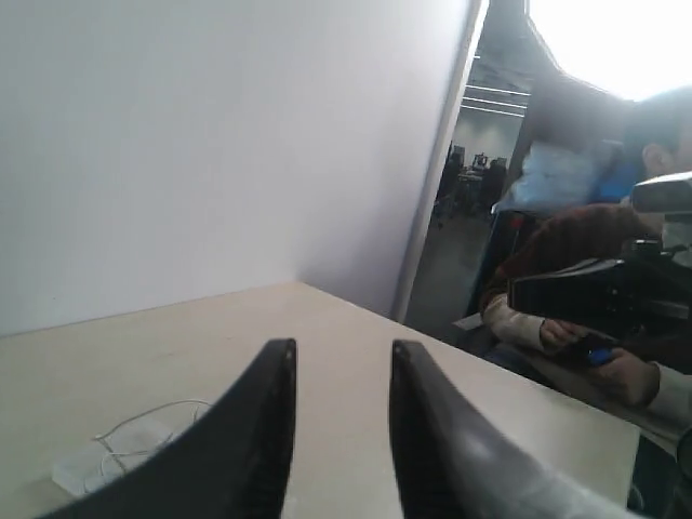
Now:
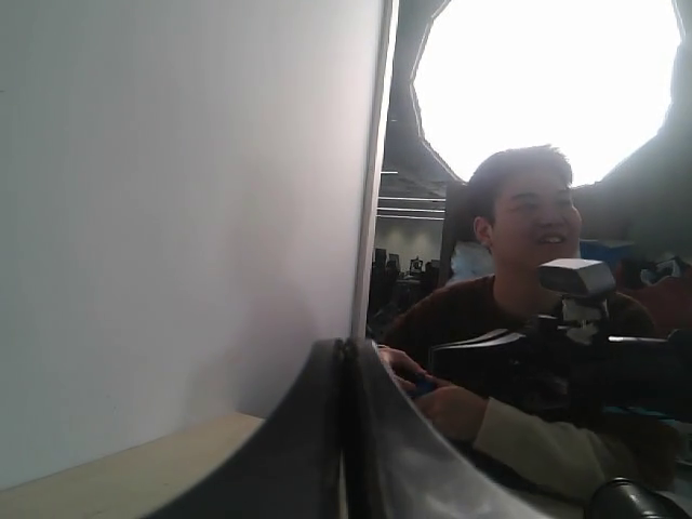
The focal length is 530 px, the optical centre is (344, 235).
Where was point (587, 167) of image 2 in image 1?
out of view
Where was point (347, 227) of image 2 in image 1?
[428, 111]
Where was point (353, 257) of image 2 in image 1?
[428, 145]
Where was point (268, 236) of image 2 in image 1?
[346, 110]
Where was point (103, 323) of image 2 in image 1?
[177, 179]
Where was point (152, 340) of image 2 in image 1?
[223, 203]
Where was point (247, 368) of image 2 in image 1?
[310, 243]
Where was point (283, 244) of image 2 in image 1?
[360, 121]
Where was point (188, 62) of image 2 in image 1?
out of view
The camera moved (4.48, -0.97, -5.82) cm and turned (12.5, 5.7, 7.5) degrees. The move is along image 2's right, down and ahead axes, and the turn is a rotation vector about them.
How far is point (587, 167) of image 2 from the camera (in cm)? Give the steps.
In image 1: out of view, so can't triangulate
Estimated depth ≈ 179.1 cm
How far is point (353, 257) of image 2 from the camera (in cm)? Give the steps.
In image 1: (428, 145)
Lens distortion: small
Corrected for the turn = (428, 145) rotated by (-12.5, -5.7, -7.5) degrees = (369, 255)
Parallax in x = 369 - 353 = 16 px
Pixels from centre = 369 - 344 = 25 px
Depth = (focal length * move right - pixels from centre * move ahead) / parallax = (530 * 4.48 - 25 * (-5.82)) / 16 = (2374.4 - (-145.5)) / 16 = 2519.9 / 16 = 157.5 cm
